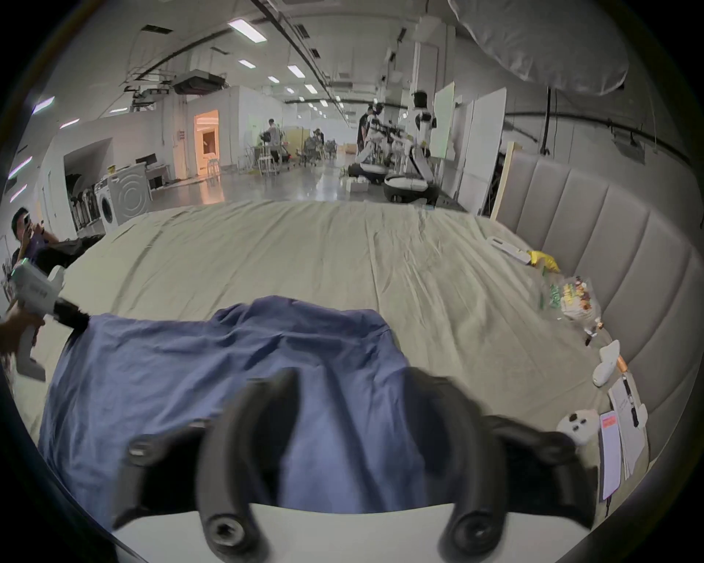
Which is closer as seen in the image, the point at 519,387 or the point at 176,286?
the point at 519,387

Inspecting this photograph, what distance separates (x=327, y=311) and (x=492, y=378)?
233 millimetres

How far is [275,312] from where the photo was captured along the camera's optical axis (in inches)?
9.61

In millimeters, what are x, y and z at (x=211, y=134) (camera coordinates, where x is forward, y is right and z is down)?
(4677, -4687, -4895)

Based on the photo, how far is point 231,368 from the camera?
20.1 centimetres

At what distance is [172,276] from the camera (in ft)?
1.068

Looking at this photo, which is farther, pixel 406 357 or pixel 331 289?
pixel 331 289

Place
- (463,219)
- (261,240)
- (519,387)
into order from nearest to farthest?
(519,387) → (261,240) → (463,219)

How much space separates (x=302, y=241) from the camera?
467 mm

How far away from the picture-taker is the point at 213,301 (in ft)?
0.942

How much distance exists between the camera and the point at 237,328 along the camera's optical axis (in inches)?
9.05

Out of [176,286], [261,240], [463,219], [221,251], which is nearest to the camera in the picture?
[176,286]

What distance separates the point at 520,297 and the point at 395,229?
365 mm

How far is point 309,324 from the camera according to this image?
0.812 feet

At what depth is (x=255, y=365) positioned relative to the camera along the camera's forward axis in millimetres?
208

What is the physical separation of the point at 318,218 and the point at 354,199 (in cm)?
226.7

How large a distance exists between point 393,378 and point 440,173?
14.111ft

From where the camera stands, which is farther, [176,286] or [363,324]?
[176,286]

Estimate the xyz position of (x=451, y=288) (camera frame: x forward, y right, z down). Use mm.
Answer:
(354, 182, 12)

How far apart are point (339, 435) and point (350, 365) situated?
0.079m

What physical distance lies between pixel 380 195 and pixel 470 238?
8.542ft

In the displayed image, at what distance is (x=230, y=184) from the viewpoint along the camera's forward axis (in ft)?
12.377

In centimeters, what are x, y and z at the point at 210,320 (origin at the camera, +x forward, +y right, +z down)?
(24.9, -20.3, 5.5)
